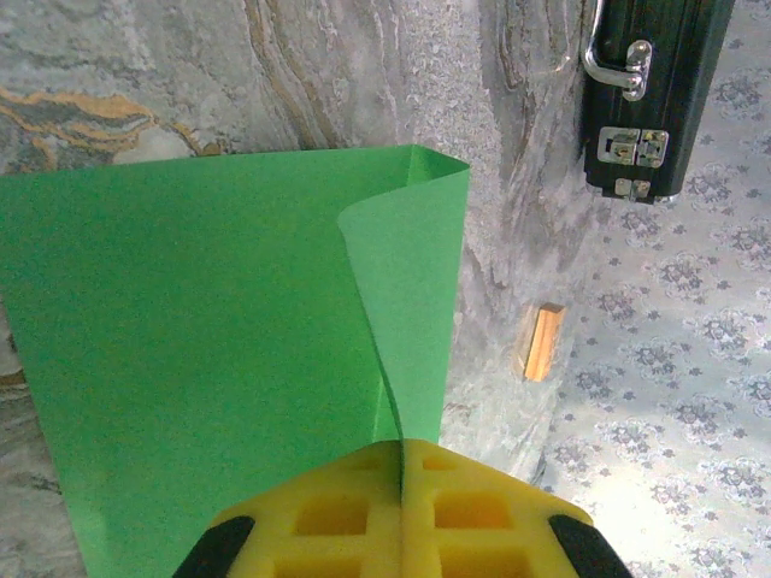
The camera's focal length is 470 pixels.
the green paper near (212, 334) position wrt fingertips: left 1.5 inches, up 0.8 inches and forward 0.7 inches
TCP lateral offset to the small wooden block near (549, 313): right 4.8 inches
the small wooden block near (549, 313) depth estimate: 14.7 inches
